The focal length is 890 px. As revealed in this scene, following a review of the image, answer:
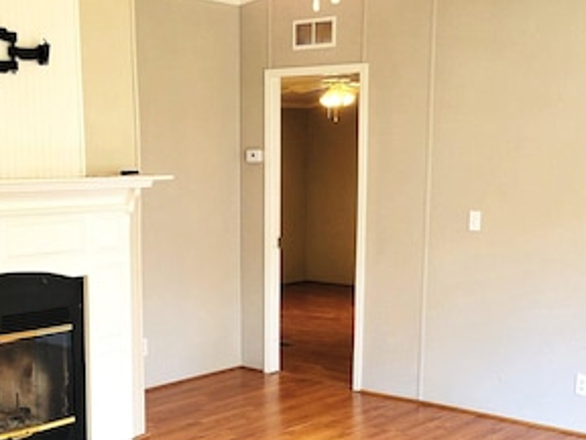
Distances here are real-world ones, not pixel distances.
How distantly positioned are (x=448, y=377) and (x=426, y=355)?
20 centimetres

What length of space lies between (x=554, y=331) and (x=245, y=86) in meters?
2.83

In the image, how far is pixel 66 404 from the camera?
15.0ft

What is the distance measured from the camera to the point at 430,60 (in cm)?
563

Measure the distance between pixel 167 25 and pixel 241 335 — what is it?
2.31m

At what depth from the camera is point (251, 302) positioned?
6655 millimetres

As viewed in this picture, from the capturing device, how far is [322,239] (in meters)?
11.5

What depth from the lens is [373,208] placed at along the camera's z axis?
19.4ft

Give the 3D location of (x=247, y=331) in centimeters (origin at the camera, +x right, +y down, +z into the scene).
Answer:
(-35, 85, 670)

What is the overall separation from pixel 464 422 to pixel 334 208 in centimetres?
628

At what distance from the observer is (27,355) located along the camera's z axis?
4415 mm

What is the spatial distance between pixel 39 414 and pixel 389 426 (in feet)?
6.74

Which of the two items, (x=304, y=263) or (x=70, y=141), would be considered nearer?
(x=70, y=141)

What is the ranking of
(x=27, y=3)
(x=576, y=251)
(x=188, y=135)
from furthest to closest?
(x=188, y=135) > (x=576, y=251) > (x=27, y=3)

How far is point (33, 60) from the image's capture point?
429 centimetres

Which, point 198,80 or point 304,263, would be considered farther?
point 304,263

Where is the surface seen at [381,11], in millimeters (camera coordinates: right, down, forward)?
(559, -1315, 5821)

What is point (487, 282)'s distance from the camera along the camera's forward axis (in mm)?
5442

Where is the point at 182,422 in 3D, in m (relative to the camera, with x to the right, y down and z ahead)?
(-0.67, 1.23, 5.28)

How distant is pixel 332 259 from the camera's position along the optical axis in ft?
37.5

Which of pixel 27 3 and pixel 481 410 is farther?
pixel 481 410

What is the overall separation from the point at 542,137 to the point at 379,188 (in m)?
1.12

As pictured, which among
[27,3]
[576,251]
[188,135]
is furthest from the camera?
[188,135]
